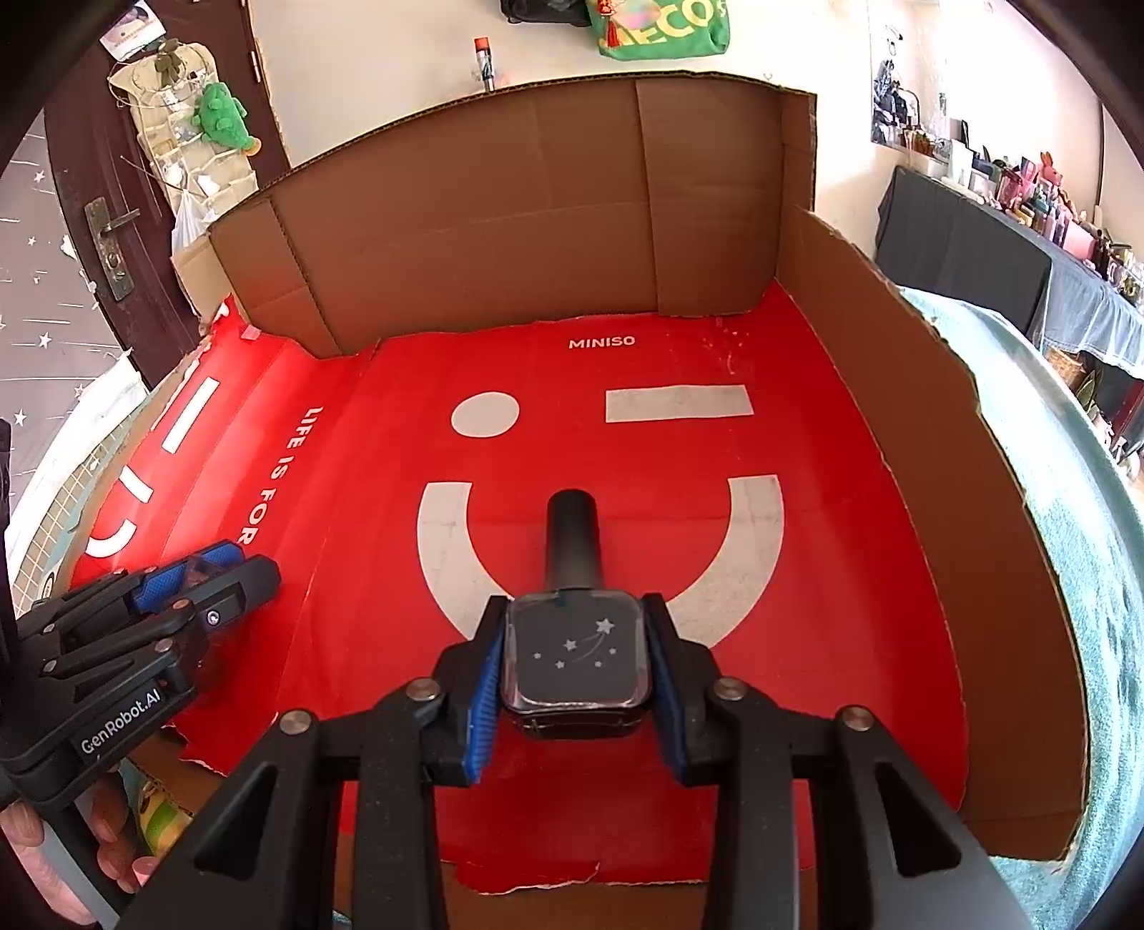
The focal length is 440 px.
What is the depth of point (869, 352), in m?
0.12
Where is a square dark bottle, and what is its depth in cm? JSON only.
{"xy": [577, 652], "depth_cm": 9.5}
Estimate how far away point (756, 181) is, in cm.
15.8
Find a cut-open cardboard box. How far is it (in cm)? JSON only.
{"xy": [499, 214], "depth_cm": 18.9}
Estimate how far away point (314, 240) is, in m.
0.19
